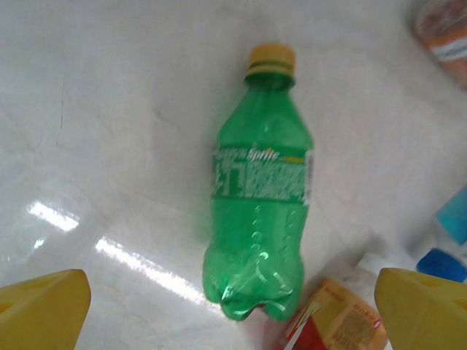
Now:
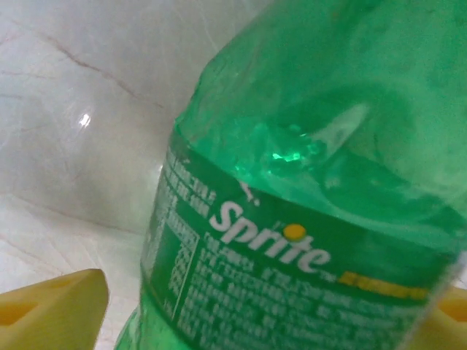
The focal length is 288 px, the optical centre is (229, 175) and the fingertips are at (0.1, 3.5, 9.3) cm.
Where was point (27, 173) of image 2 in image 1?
[123, 169]
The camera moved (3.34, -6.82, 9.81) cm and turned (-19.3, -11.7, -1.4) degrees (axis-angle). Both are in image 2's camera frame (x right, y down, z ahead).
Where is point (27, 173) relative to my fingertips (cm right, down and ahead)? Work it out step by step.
Same point in image 1: (123, 169)
Lens distortion: small
With the camera's turn undone = (123, 169) rotated by (19.3, 11.7, 1.4) degrees = (183, 68)
Parallax in x = 183 − 27 = 156 px
Pixels from centre = 183 − 229 = -46 px
Depth = (focal length × move right − pixels from centre × move ahead) / parallax = (288 × 3.34 − (-46) × 9.81) / 156 = (961.92 − (-451.26)) / 156 = 1413.18 / 156 = 9.1 cm
Right of the camera = (x − centre x) × depth / focal length = (27 − 229) × 9.1 / 288 = -6.4 cm
Down from the camera = (y − centre y) × depth / focal length = (173 − 175) × 9.1 / 288 = -0.1 cm
From the fingertips = (right, down, depth) − fingertips = (-6.4, -0.1, 9.1) − (0.1, 3.5, 9.3) = (-6.5, -3.6, -0.2) cm
Would the fingertips close on that exact spot? no
